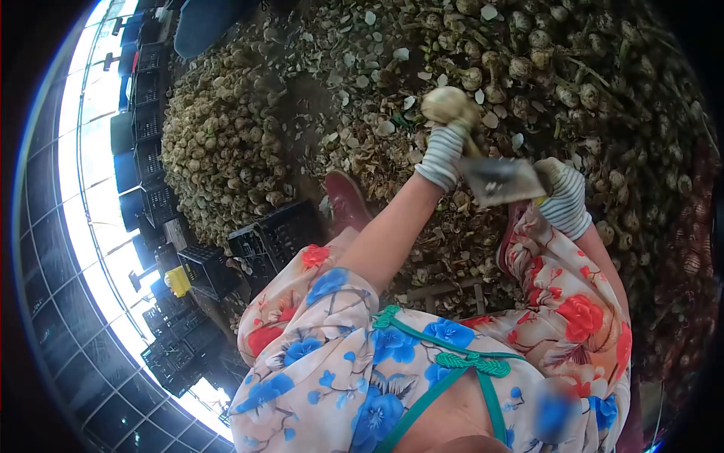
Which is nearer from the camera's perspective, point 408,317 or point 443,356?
point 443,356

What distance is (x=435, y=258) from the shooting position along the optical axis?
615 millimetres

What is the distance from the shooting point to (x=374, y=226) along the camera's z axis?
0.313 meters

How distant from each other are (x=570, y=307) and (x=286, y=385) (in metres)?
0.263

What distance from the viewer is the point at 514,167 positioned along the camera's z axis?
225 mm

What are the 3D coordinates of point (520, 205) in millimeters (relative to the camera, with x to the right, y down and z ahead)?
(316, -50, 441)

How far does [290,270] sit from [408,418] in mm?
378

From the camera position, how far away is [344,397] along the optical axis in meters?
0.133

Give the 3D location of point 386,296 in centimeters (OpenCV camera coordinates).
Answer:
(2.9, 22.1, 72.7)

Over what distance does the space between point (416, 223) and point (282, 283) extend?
0.273 m

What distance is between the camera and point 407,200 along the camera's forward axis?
0.305 metres

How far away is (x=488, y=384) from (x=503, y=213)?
1.454 feet

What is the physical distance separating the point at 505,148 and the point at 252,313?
59.6cm

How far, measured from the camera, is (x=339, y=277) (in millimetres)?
290

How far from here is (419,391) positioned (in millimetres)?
155

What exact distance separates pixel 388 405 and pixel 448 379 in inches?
2.18

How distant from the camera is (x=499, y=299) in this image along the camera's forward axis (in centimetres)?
56.8

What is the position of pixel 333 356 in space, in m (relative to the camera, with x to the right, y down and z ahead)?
(-0.036, 0.105, 0.167)

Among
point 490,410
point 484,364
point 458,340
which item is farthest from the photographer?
point 458,340

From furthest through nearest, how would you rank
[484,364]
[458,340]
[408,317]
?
[408,317] → [458,340] → [484,364]

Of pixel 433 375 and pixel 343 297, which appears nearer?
pixel 433 375

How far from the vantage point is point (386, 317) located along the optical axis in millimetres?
243

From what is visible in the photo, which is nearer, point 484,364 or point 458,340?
point 484,364
